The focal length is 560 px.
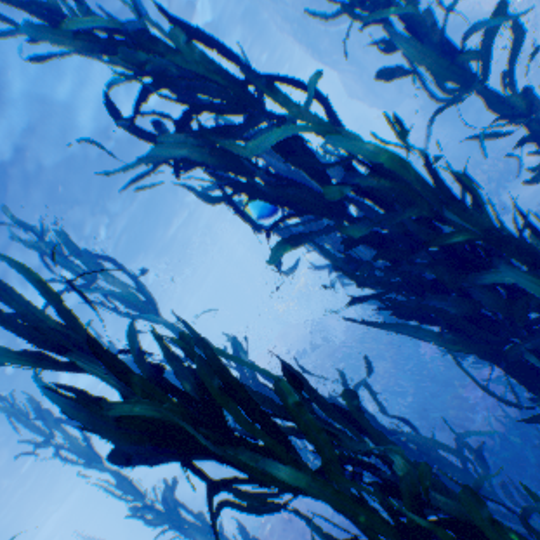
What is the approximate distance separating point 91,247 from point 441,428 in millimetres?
15545

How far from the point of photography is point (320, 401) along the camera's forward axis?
3.08m

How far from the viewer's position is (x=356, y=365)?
18696 mm

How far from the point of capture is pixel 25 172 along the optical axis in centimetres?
1542

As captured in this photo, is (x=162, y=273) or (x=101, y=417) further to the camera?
(x=162, y=273)

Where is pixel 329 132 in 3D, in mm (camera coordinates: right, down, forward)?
(366, -822, 3610)

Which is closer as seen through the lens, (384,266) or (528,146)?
(384,266)

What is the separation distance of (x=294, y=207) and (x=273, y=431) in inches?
78.7

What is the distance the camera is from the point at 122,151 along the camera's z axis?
21.0m

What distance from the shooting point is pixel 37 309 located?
269 cm

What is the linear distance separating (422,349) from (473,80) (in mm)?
12454

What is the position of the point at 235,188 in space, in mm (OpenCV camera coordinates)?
(-252, -552, 4113)

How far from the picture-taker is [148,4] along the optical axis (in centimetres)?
1731

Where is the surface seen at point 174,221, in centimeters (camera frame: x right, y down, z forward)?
(-567, -261, 3355)

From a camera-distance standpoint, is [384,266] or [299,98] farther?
[299,98]

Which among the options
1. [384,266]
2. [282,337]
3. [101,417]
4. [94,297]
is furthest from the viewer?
[282,337]

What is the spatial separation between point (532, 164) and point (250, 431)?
18558 mm

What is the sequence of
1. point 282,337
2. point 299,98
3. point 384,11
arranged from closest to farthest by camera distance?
1. point 384,11
2. point 282,337
3. point 299,98

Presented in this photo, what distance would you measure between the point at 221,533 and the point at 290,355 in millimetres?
23429

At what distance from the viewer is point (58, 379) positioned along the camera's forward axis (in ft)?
91.6

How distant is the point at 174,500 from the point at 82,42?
278 inches

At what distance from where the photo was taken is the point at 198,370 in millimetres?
2508

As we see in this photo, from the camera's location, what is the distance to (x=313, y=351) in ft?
68.8
